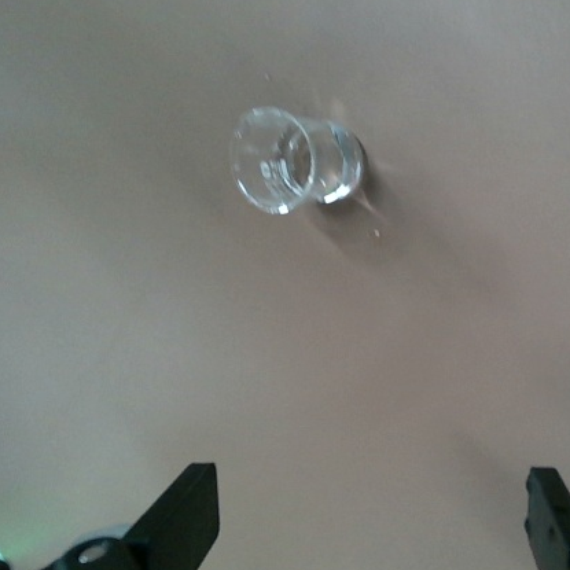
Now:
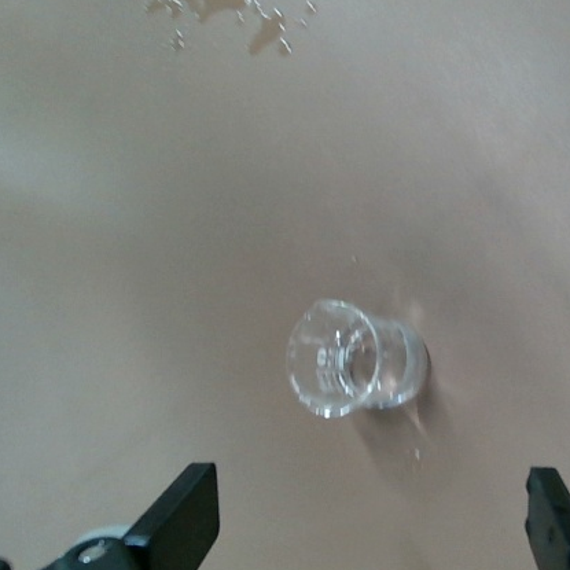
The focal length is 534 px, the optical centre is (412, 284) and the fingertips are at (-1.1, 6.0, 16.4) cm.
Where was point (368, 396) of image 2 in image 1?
[315, 189]
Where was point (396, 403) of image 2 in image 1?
[342, 195]
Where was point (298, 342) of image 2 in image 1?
[238, 155]
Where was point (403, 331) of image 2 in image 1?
[332, 127]
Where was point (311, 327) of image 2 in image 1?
[246, 140]
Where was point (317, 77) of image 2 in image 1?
out of view
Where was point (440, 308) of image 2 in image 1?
[360, 99]
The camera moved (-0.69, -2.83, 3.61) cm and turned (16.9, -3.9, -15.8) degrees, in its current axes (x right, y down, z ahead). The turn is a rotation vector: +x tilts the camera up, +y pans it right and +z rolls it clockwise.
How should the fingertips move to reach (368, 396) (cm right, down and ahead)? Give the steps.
Same point in image 1: (315, 189)
Lens distortion: small
With the camera's turn undone = (315, 189) rotated by (-16.9, 3.9, 15.8) degrees = (360, 329)
Disparity in y = 329 - 396 = -67 px
Pixels from centre = 329 - 284 = 45 px
Depth = (focal length * move down - pixels from centre * move ahead) / disparity = (534 * (-2.83) - 45 * 3.61) / (-67) = (-1511.22 - 162.45) / (-67) = -1673.67 / (-67) = 25.0 cm
Right of the camera = (x - centre x) * depth / focal length = (368 - 412) * 25.0 / 534 = -2.1 cm
Down from the camera = (y - centre y) * depth / focal length = (396 - 284) * 25.0 / 534 = 5.2 cm
Offset = (right, down, depth) - fingertips = (-2.1, 5.2, 25.0) - (-1.1, 6.0, 16.4) = (-1.0, -0.8, 8.6) cm
Between the fingers? no
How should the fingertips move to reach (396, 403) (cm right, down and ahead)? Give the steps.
Same point in image 1: (342, 195)
Lens distortion: small
With the camera's turn undone = (342, 195) rotated by (-16.9, 3.9, 15.8) degrees = (384, 341)
Disparity in y = 341 - 403 = -62 px
Pixels from centre = 341 - 284 = 57 px
Depth = (focal length * move down - pixels from centre * move ahead) / disparity = (534 * (-2.83) - 57 * 3.61) / (-62) = (-1511.22 - 205.77) / (-62) = -1716.99 / (-62) = 27.7 cm
Right of the camera = (x - centre x) * depth / focal length = (396 - 412) * 27.7 / 534 = -0.8 cm
Down from the camera = (y - centre y) * depth / focal length = (403 - 284) * 27.7 / 534 = 6.2 cm
Offset = (right, down, depth) - fingertips = (-0.8, 6.2, 27.7) - (-1.1, 6.0, 16.4) = (0.3, 0.2, 11.3) cm
Between the fingers? no
